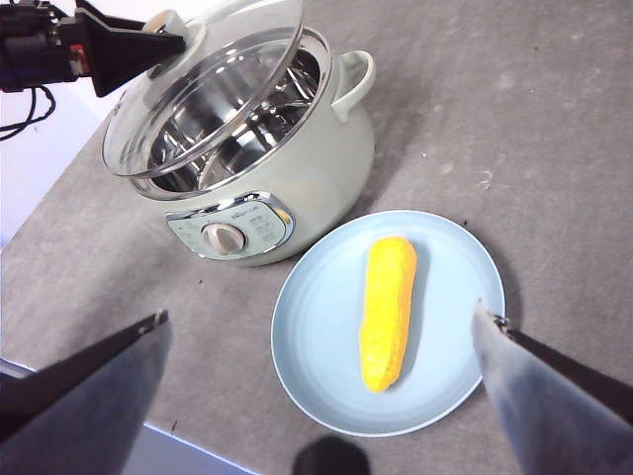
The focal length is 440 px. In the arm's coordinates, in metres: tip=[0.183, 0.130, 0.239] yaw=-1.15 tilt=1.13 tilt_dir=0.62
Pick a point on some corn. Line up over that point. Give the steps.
Corn: pixel (388, 310)
Spot straight below the gripper: below the image
Error right in the image ~ -0.024 m
Error up in the image ~ 0.117 m
Image right, in the arm's axes = (cos(yaw), sin(yaw)) = (cos(-1.15), sin(-1.15)) = (0.408, -0.913)
Image up, in the arm's axes = (-sin(yaw), cos(yaw)) = (0.913, 0.408)
Move = error right * image right + error up * image up = -0.024 * (0.408, -0.913) + 0.117 * (0.913, 0.408) = (0.097, 0.070) m
Target = tip + move = (0.183, 0.130) + (0.097, 0.070) = (0.280, 0.200) m
Length of the move = sqrt(0.097**2 + 0.070**2) = 0.120 m
Lined up already (within 0.02 m)? 0.120 >= 0.02, so no
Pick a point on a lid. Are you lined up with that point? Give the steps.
Lid: pixel (209, 80)
Spot straight below the gripper: below the image
Error right in the image ~ -0.177 m
Error up in the image ~ 0.391 m
Image right, in the arm's axes = (cos(yaw), sin(yaw)) = (cos(-1.15), sin(-1.15)) = (0.408, -0.913)
Image up, in the arm's axes = (-sin(yaw), cos(yaw)) = (0.913, 0.408)
Move = error right * image right + error up * image up = -0.177 * (0.408, -0.913) + 0.391 * (0.913, 0.408) = (0.285, 0.321) m
Target = tip + move = (0.183, 0.130) + (0.285, 0.321) = (0.468, 0.451) m
Length of the move = sqrt(0.285**2 + 0.321**2) = 0.429 m
Lined up (within 0.02 m)? 0.429 >= 0.02, so no
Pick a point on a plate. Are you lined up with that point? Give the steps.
Plate: pixel (316, 298)
Spot straight below the gripper: below the image
Error right in the image ~ -0.098 m
Error up in the image ~ 0.163 m
Image right, in the arm's axes = (cos(yaw), sin(yaw)) = (cos(-1.15), sin(-1.15)) = (0.408, -0.913)
Image up, in the arm's axes = (-sin(yaw), cos(yaw)) = (0.913, 0.408)
Move = error right * image right + error up * image up = -0.098 * (0.408, -0.913) + 0.163 * (0.913, 0.408) = (0.109, 0.156) m
Target = tip + move = (0.183, 0.130) + (0.109, 0.156) = (0.292, 0.286) m
Length of the move = sqrt(0.109**2 + 0.156**2) = 0.190 m
Lined up (within 0.02 m)? 0.190 >= 0.02, so no
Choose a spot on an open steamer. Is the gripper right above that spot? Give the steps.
Open steamer: pixel (298, 178)
Spot straight below the gripper: below the image
Error right in the image ~ -0.076 m
Error up in the image ~ 0.226 m
Image right, in the arm's axes = (cos(yaw), sin(yaw)) = (cos(-1.15), sin(-1.15)) = (0.408, -0.913)
Image up, in the arm's axes = (-sin(yaw), cos(yaw)) = (0.913, 0.408)
Move = error right * image right + error up * image up = -0.076 * (0.408, -0.913) + 0.226 * (0.913, 0.408) = (0.175, 0.162) m
Target = tip + move = (0.183, 0.130) + (0.175, 0.162) = (0.358, 0.292) m
Length of the move = sqrt(0.175**2 + 0.162**2) = 0.238 m
Lined up (within 0.02 m)? 0.238 >= 0.02, so no
